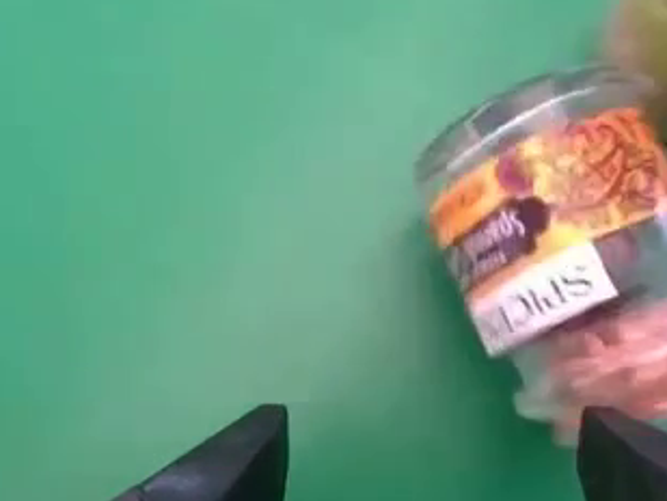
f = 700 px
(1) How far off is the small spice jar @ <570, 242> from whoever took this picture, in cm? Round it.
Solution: 10cm
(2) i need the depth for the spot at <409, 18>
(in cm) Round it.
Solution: 16cm
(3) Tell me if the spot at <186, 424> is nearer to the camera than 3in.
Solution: no
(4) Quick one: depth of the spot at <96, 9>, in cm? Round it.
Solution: 17cm
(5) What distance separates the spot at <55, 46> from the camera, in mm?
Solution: 165mm
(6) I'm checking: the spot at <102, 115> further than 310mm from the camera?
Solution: no
